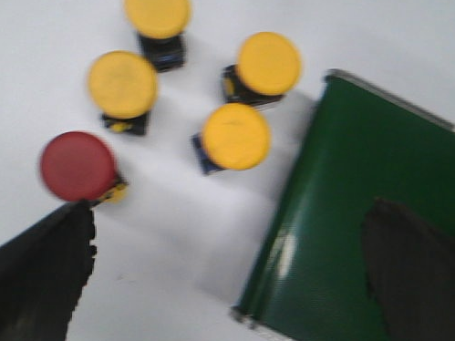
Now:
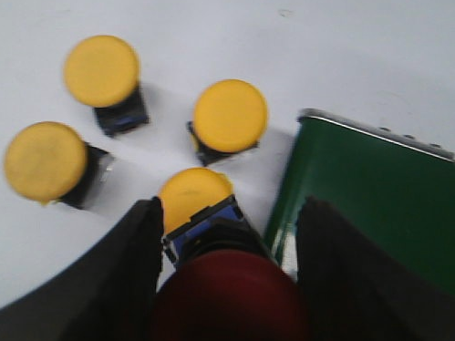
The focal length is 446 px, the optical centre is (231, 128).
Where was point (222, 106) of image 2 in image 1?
[264, 53]
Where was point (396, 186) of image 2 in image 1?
[404, 146]
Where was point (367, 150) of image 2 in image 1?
[383, 112]
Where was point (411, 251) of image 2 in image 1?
[409, 202]
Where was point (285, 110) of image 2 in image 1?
[307, 74]
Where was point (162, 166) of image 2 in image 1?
[190, 107]
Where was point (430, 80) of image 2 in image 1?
[438, 66]
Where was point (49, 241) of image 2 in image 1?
hidden
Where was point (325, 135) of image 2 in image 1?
[349, 93]
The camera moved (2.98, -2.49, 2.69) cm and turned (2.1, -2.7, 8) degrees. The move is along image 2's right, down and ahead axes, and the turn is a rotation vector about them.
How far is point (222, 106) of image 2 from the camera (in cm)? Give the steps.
Match in image 1: (264, 53)
Lens distortion: small
Without the rotation = (264, 53) rotated by (-2.1, 2.7, -8) degrees = (275, 64)
Disparity in x = 275 - 222 = 53 px
Pixels from centre = 275 - 231 = 44 px
Depth = (focal length * move right - pixels from centre * move ahead) / disparity = (446 * 2.98 - 44 * 2.69) / 53 = (1329.08 - 118.36) / 53 = 1210.72 / 53 = 22.8 cm
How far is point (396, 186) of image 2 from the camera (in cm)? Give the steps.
Match in image 1: (404, 146)
Lens distortion: small
Without the rotation = (404, 146) rotated by (-2.1, 2.7, -8) degrees = (431, 137)
Disparity in y = 137 - 186 = -49 px
Pixels from centre = 137 - 128 = 9 px
Depth = (focal length * move down - pixels from centre * move ahead) / disparity = (446 * (-2.49) - 9 * 2.69) / (-49) = (-1110.54 - 24.21) / (-49) = -1134.75 / (-49) = 23.2 cm
